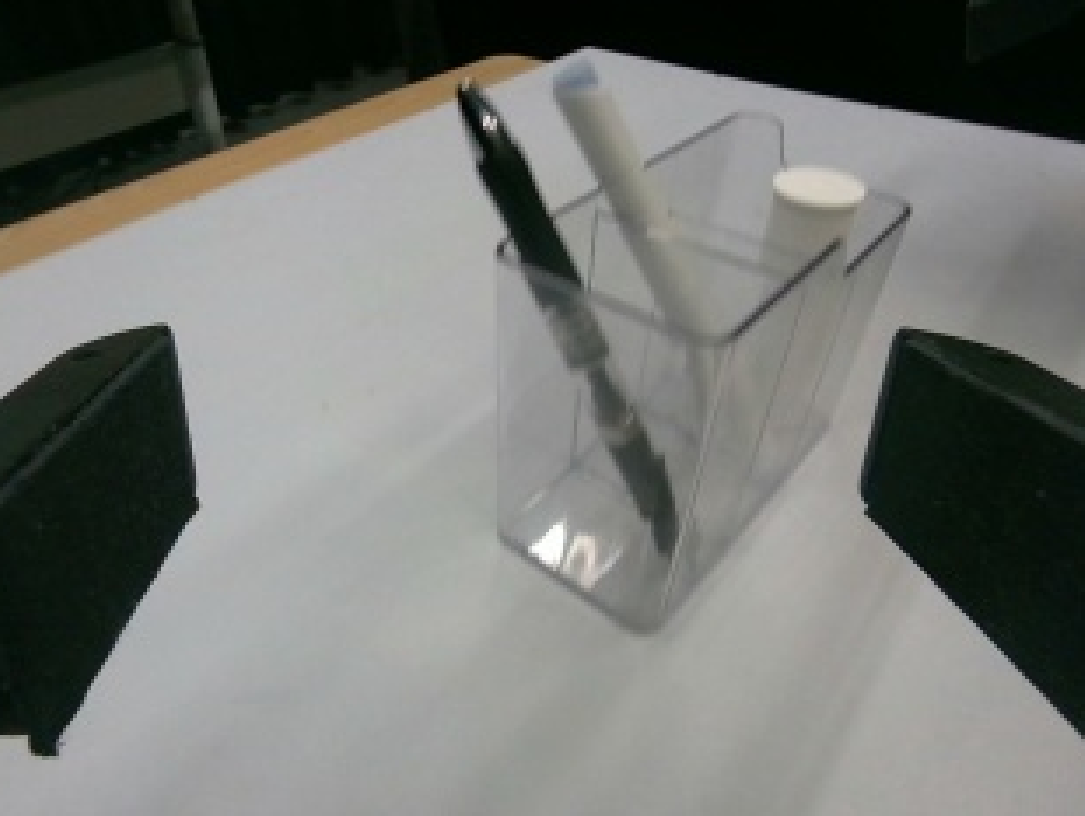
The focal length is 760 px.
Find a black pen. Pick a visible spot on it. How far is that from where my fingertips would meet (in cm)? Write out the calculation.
Where the fingertips would meet: at (540, 409), depth ≈ 11.2 cm
Black pen: at (505, 173), depth ≈ 17.7 cm
Ahead = object depth - fingertip depth = 17.7 - 11.2 = 6.5 cm
Right of the fingertips ≈ -0.2 cm
Down from the fingertips ≈ -5.4 cm
Straight-line distance = sqrt(ahead^2 + right^2 + down^2) = sqrt(6.5^2 + (-0.2)^2 + (-5.4)^2) = 8.5 cm
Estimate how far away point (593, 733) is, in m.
0.194
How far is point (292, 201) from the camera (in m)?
0.441
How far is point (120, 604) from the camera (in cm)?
7.9
